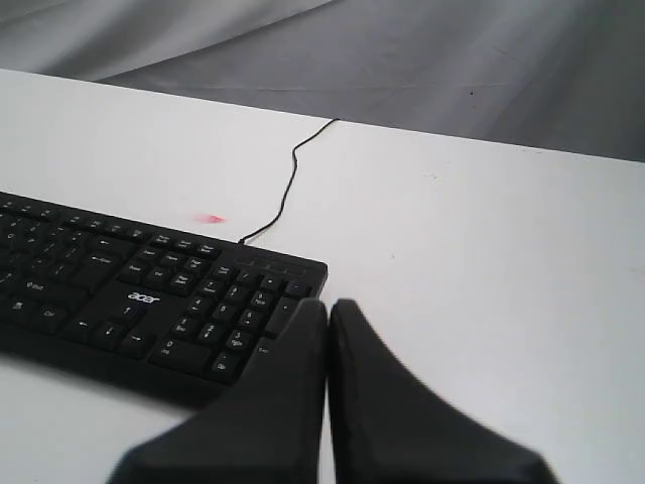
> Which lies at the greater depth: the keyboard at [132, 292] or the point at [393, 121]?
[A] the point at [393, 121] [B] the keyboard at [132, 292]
A
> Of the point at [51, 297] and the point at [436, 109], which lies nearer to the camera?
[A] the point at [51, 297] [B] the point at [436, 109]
A
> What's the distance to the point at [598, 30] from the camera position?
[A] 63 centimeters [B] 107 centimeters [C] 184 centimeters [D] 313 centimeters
B
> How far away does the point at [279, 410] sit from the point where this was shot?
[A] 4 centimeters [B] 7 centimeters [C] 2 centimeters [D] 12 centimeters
B
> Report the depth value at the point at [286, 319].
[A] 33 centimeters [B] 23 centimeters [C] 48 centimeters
A
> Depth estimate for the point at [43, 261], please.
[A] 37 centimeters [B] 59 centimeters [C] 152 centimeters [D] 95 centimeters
A
